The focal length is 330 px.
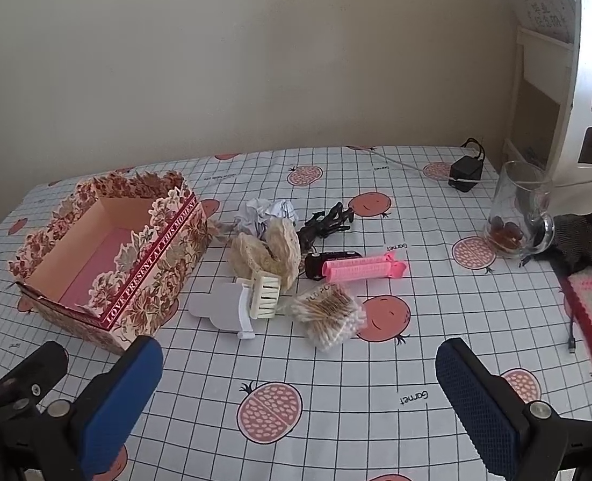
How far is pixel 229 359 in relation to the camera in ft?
1.145

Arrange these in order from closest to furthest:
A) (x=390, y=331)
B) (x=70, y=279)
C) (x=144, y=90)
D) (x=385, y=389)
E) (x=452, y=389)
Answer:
(x=452, y=389) → (x=385, y=389) → (x=390, y=331) → (x=70, y=279) → (x=144, y=90)

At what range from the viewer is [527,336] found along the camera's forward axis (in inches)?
12.13

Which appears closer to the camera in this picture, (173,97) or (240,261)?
(240,261)

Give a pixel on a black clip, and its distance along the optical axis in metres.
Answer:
(325,222), 0.469 metres

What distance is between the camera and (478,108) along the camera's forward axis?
62.9cm

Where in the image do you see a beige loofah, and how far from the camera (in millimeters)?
(264,255), 394 millimeters

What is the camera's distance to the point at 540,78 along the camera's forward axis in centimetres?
45.4

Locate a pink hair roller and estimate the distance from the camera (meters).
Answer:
[360,266], 0.378 meters

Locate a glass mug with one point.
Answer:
(519, 206)

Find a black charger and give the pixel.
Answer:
(465, 171)

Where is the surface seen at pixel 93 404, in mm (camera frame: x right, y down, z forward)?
(-53, 43, 66)

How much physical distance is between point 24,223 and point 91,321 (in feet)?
2.047

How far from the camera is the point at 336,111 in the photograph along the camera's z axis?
0.687m

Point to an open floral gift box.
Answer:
(113,260)

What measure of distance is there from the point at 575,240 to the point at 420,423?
14.69 inches

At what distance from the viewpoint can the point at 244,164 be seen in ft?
2.191

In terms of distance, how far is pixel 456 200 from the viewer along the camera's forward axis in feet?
1.665

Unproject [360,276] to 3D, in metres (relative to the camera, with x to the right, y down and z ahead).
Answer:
(0.076, 0.042, 0.381)

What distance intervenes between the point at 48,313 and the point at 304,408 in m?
0.369

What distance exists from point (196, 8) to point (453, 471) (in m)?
0.846

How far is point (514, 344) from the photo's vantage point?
306mm

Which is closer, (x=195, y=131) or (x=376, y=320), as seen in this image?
(x=376, y=320)
